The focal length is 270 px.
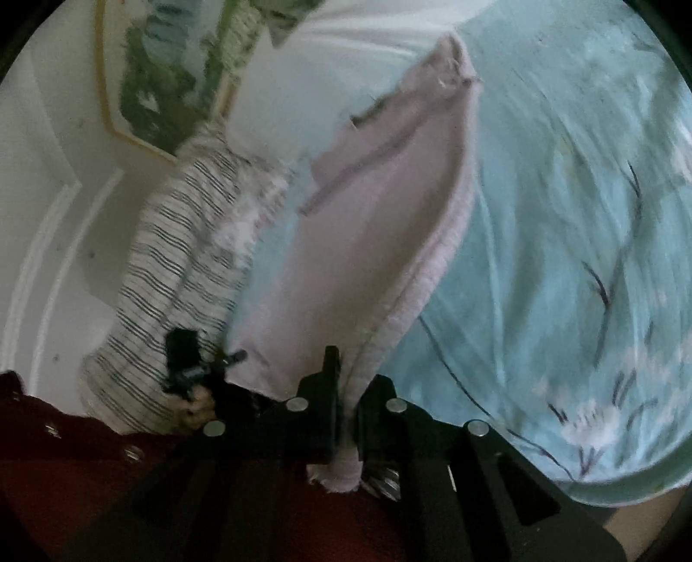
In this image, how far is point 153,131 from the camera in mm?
1205

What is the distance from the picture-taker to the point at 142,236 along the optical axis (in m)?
0.73

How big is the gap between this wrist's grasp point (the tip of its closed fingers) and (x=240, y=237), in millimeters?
870

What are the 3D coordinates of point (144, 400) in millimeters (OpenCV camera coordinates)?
(-514, 298, 501)

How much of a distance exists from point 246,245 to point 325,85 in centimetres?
59.2

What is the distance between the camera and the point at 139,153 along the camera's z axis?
52.68 inches

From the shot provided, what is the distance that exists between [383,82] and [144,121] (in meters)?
1.60

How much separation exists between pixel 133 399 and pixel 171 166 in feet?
5.46

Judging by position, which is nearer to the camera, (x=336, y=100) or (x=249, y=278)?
(x=336, y=100)

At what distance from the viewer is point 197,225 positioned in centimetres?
86.2

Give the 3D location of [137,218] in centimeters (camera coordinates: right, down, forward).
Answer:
(-126.5, -41.7, 124.7)

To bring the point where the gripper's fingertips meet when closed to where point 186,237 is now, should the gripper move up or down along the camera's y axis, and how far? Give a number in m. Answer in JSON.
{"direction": "up", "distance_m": 0.204}

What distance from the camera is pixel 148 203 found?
796 mm

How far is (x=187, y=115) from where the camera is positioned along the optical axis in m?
1.07

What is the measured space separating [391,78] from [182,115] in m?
1.24

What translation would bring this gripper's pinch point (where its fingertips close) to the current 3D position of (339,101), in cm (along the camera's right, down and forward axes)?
(-0.9, -56.3, 50.0)

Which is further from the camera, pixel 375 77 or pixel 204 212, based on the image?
pixel 204 212

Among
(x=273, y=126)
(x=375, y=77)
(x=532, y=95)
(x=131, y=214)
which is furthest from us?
(x=131, y=214)

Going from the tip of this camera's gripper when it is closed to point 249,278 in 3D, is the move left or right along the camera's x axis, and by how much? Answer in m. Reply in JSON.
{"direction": "left", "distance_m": 0.319}

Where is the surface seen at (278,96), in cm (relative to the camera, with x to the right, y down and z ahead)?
(-19.5, -58.1, 65.0)

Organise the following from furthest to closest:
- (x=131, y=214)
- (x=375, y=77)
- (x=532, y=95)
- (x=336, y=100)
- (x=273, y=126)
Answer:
(x=131, y=214) → (x=273, y=126) → (x=336, y=100) → (x=375, y=77) → (x=532, y=95)

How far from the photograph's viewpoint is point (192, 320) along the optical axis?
742 mm

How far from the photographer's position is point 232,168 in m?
1.00

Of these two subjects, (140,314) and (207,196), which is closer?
(140,314)

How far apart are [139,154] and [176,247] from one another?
1.36 meters

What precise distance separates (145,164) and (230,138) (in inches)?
42.87

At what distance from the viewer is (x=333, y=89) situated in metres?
0.59
